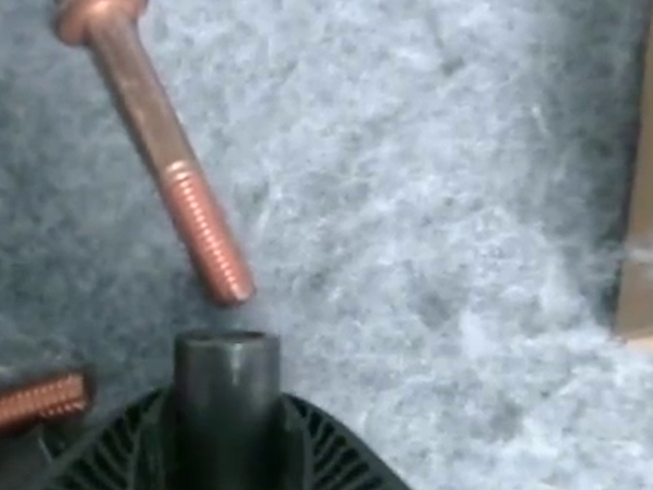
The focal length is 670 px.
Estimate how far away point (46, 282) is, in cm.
13.4
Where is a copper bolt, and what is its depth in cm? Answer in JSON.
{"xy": [102, 2], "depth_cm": 13.3}
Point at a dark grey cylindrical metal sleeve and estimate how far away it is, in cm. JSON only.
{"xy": [224, 398], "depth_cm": 11.0}
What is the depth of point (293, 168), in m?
0.142
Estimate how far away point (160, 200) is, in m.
0.139
